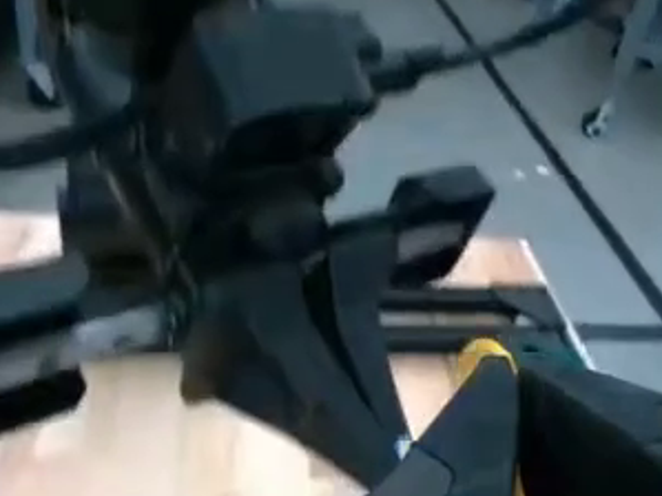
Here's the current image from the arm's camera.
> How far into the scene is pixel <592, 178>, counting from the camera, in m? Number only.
2.712
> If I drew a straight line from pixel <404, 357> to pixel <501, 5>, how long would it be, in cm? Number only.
465.5
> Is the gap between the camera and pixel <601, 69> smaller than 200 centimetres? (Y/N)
N.
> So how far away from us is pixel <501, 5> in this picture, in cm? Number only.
479.0
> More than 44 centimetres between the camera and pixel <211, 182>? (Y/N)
N.
